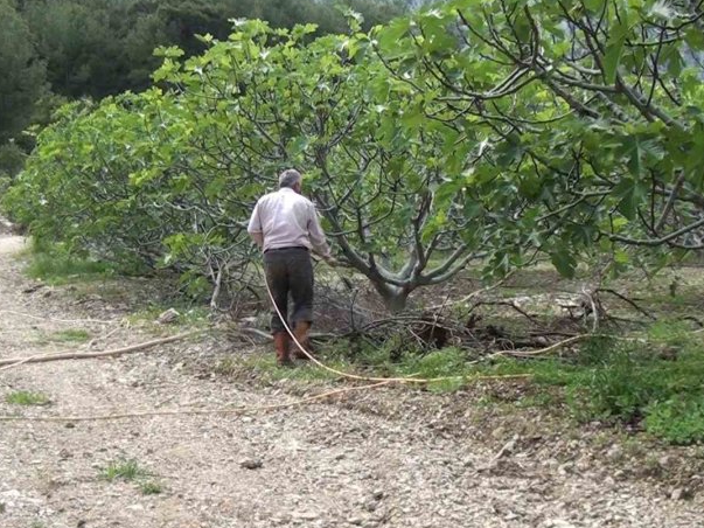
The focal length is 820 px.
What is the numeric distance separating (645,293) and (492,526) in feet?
27.9

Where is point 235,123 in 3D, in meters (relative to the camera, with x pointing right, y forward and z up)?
(-1.06, 7.49, 1.28)

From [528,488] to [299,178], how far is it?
12.1 ft

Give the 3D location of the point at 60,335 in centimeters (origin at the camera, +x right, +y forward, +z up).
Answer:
(-308, 873, -76)

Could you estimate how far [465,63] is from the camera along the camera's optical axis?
3886 millimetres

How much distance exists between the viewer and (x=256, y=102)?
734 cm

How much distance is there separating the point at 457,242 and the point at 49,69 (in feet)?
140

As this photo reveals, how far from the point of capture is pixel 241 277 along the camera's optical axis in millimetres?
9693

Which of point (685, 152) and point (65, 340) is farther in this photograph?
point (65, 340)

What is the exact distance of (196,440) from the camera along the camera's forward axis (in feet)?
15.3

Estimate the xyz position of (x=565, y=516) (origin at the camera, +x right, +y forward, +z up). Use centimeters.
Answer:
(89, 341, -106)

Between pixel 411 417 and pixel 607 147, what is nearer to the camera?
pixel 607 147

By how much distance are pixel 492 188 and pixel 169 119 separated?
518 cm

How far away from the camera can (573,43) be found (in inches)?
156

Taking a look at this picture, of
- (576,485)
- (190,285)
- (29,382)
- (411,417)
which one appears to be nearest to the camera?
(576,485)

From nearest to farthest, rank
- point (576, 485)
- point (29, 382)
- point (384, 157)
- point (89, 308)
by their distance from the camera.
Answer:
point (576, 485), point (29, 382), point (384, 157), point (89, 308)

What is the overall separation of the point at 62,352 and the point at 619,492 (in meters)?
5.46

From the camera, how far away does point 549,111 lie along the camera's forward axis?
5.26m

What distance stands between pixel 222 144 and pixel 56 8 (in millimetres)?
44651

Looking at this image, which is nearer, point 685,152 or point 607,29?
point 685,152

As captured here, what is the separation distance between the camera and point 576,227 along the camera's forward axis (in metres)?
4.16

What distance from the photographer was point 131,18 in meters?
47.9

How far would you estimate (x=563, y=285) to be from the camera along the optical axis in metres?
12.3
